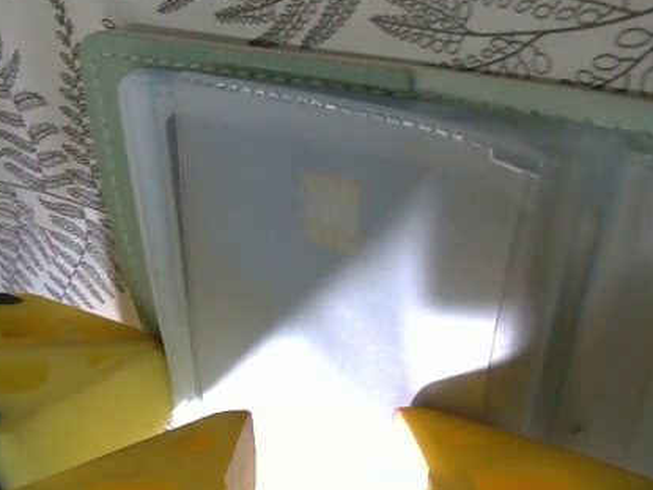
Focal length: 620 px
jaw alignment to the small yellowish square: 0.0 centimetres right and 3.2 centimetres up.
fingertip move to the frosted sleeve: 0.1 centimetres right, 2.3 centimetres up and 1.2 centimetres forward.
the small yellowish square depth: 9.1 centimetres.
